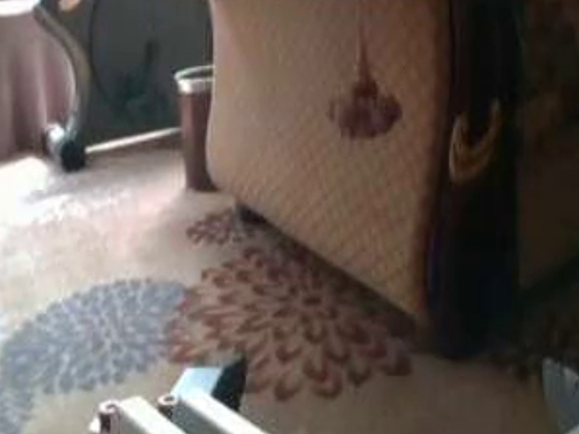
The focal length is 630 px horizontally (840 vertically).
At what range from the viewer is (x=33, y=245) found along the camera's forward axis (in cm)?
165.3

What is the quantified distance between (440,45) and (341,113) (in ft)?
0.62

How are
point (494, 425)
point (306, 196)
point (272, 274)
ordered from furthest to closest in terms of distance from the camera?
point (272, 274) > point (306, 196) > point (494, 425)

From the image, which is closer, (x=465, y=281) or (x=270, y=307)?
(x=465, y=281)

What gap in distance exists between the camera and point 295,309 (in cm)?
121.2

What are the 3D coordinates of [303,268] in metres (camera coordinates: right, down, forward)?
(0.034, 0.081, 1.359)

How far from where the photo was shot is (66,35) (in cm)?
225.3

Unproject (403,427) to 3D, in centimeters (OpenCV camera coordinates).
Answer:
(16.3, 22.1, 88.6)

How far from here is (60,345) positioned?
1.22 meters

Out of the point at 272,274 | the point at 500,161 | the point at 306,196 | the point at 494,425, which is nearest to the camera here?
the point at 494,425

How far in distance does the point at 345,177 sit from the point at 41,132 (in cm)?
172.2

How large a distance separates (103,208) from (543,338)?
4.132 feet

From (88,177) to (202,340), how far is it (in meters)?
1.10

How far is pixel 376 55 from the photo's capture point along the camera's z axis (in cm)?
99.8

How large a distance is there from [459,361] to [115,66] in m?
1.72

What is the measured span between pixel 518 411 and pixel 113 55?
6.094 feet

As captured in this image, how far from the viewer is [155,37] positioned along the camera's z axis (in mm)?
2400

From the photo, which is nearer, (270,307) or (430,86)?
(430,86)

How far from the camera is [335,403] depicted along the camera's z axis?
0.95 meters

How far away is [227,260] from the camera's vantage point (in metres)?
1.43

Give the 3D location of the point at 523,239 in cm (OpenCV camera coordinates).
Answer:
(39.9, 2.9, 103.6)

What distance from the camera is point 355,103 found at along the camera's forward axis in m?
0.82
